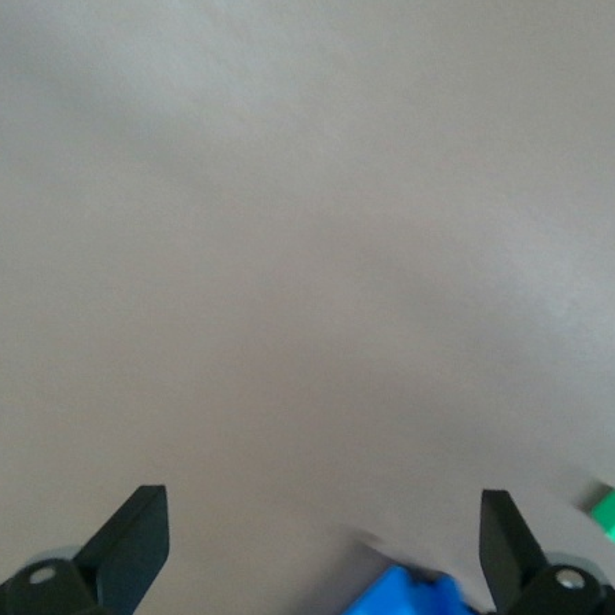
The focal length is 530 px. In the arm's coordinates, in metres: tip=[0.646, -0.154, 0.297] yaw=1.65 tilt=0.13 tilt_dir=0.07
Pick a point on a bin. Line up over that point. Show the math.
Bin: pixel (402, 611)
Going straight down, the gripper lands at: (346, 319)
Offset right in the image ≈ 0.045 m
Offset up in the image ≈ -0.251 m
Image right, in the arm's axes = (cos(yaw), sin(yaw)) = (cos(1.65), sin(1.65)) = (-0.079, 0.997)
Image up, in the arm's axes = (-sin(yaw), cos(yaw)) = (-0.997, -0.079)
Move = offset right × image right + offset up × image up = 0.045 × (-0.079, 0.997) + (-0.251) × (-0.997, -0.079) = (0.247, 0.065) m
New position = tip + move = (0.646, -0.154) + (0.247, 0.065) = (0.893, -0.089) m
Length of the move = √(0.247² + 0.065²) = 0.255 m
Lined up before moving (within 0.02 m)? 0.255 ≥ 0.02, so no
